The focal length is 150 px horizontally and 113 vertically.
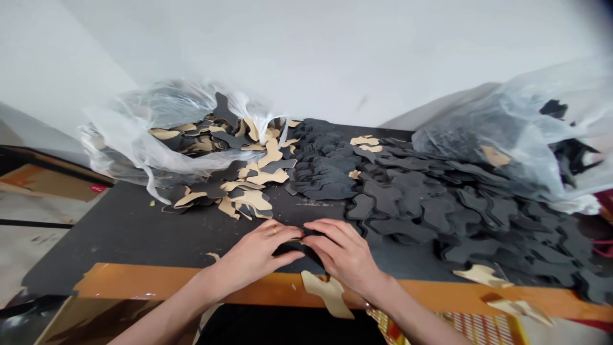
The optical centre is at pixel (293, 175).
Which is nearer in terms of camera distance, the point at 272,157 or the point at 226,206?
the point at 226,206

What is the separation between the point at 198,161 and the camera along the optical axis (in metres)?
0.28

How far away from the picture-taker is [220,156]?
0.32 meters

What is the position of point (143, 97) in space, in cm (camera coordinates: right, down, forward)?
(-26.1, -17.9, 26.2)

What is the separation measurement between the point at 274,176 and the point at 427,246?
0.36 m

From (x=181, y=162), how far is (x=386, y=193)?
38.3cm

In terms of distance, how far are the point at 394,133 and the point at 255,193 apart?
1.802 feet

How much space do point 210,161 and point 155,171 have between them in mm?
97

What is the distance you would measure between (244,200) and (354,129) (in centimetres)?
46.9

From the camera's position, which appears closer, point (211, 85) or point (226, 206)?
point (226, 206)

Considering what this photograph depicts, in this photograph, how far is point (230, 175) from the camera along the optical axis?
0.34 metres

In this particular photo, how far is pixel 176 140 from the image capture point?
0.27 m

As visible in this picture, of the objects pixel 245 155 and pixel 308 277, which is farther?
pixel 245 155

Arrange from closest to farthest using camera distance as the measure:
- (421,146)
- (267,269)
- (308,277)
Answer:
1. (267,269)
2. (308,277)
3. (421,146)

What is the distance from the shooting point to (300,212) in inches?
12.57

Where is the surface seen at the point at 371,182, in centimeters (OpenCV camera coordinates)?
(16.5, 2.0, 31.9)

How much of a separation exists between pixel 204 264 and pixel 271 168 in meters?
0.26

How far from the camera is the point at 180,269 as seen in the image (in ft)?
0.73

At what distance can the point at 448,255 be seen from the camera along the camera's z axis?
0.28 metres

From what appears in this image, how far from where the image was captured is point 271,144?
35.2 cm

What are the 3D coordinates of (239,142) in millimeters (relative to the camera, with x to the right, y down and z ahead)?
(-127, -104, 356)

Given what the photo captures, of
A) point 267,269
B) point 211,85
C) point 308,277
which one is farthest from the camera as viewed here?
point 211,85

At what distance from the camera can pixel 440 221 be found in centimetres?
26.1
